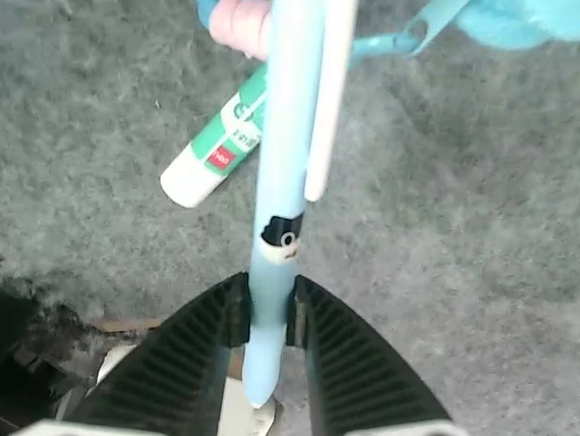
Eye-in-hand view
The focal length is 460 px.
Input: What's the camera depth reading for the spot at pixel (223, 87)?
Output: 18.7 centimeters
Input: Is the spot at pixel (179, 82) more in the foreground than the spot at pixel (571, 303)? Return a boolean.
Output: true
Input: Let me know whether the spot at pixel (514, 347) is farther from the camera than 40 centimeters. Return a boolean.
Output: false
